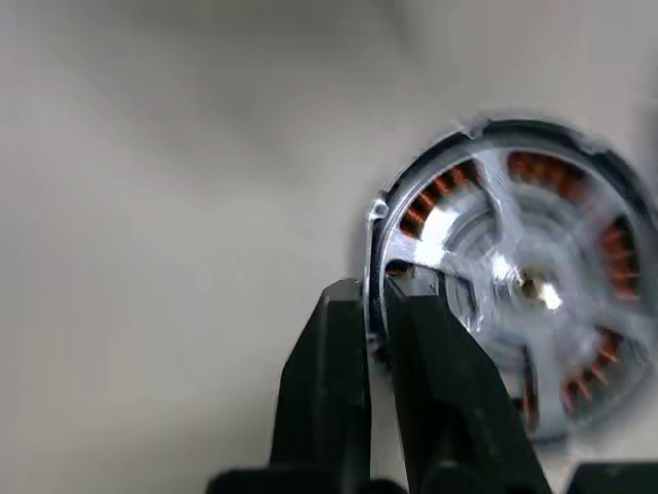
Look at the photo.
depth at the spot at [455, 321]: 75 mm
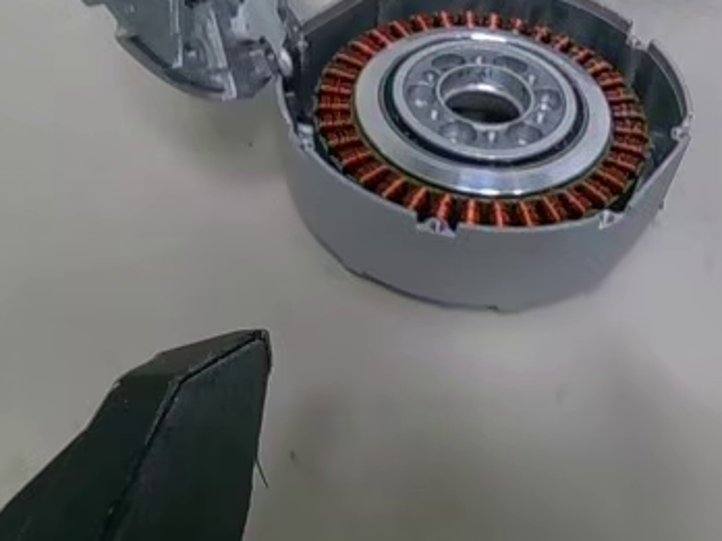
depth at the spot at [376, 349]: 162 mm
